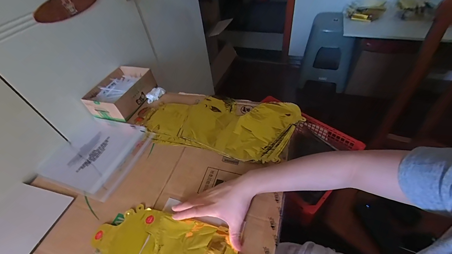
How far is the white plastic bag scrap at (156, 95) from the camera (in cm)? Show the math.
Edge pixels: (147, 102), (163, 88)
Real size ~ 6.8 cm
Size in the image = sqrt((163 - 147)**2 + (102 - 88)**2) = 21 px
Focal length ~ 210 px
Distance from the camera = focal length * real size / size in the image = 210 * 6.8 / 21 = 68.0 cm
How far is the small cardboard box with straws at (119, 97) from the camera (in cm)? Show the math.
Edge pixels: (94, 116), (149, 68)
Real size ~ 23.5 cm
Size in the image = sqrt((149 - 94)**2 + (116 - 68)**2) = 73 px
Distance from the camera = focal length * real size / size in the image = 210 * 23.5 / 73 = 67.6 cm
